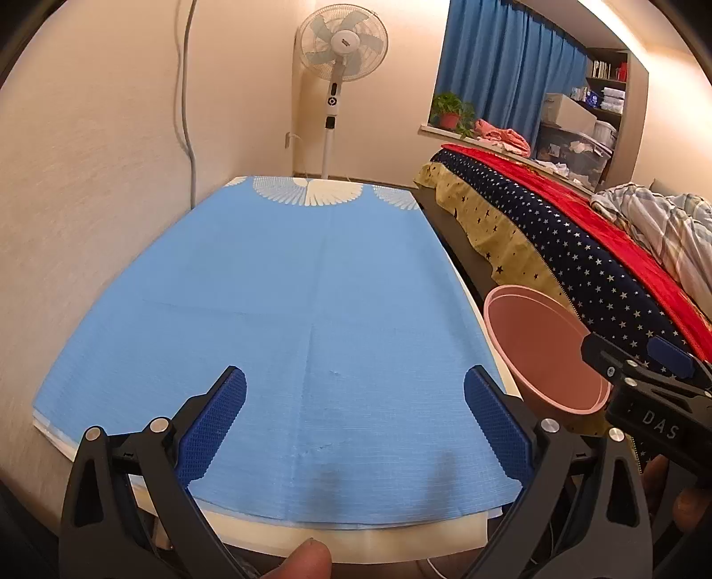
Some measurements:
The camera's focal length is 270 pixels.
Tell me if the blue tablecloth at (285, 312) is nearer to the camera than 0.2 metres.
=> no
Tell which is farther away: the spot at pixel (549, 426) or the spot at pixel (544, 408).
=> the spot at pixel (544, 408)
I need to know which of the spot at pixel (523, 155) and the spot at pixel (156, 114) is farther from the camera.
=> the spot at pixel (523, 155)
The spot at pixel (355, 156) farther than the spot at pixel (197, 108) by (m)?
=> 1.20 metres
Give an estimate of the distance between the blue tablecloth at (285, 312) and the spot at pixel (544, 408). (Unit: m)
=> 0.31 metres
